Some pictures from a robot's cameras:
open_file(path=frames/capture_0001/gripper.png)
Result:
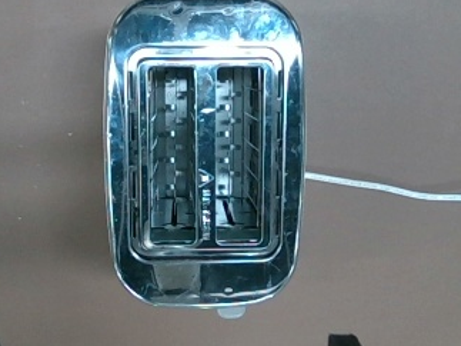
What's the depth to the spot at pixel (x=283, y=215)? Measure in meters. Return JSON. {"value_m": 0.443}
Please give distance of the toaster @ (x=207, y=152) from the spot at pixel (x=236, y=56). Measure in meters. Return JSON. {"value_m": 0.076}
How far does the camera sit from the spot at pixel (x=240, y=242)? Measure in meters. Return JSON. {"value_m": 0.445}
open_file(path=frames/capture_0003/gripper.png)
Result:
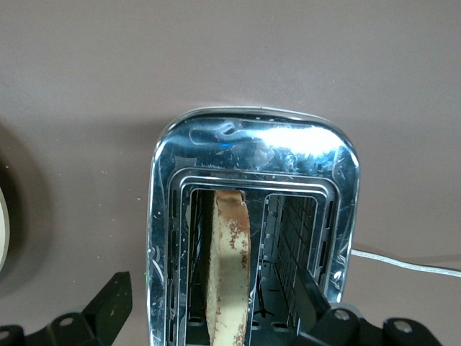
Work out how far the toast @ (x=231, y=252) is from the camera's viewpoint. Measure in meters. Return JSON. {"value_m": 0.163}
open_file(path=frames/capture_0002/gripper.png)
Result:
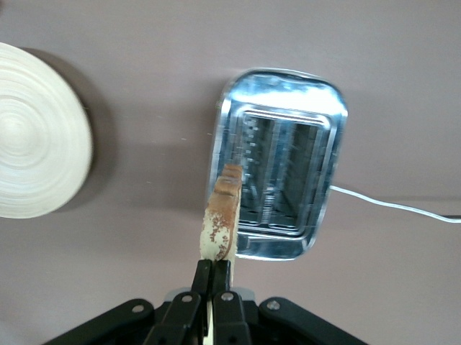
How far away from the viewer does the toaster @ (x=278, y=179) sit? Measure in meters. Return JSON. {"value_m": 0.352}
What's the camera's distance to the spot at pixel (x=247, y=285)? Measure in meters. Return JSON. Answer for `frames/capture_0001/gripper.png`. {"value_m": 0.443}
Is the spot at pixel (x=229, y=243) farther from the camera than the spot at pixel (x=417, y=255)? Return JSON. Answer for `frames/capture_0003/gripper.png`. {"value": false}
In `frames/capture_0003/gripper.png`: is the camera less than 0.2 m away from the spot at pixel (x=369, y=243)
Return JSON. {"value": false}
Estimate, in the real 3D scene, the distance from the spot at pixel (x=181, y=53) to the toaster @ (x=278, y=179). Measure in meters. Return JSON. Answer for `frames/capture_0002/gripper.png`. {"value_m": 0.283}
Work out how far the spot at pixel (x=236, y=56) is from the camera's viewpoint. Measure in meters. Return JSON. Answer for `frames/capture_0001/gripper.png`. {"value_m": 0.411}
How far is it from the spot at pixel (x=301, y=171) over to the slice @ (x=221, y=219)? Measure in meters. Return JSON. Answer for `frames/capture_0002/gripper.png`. {"value_m": 0.245}
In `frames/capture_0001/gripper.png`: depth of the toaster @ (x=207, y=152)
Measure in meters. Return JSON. {"value_m": 0.426}
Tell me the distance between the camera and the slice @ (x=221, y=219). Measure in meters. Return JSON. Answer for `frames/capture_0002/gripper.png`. {"value_m": 0.158}
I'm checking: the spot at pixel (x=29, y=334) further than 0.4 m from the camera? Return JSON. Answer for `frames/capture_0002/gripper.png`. {"value": true}
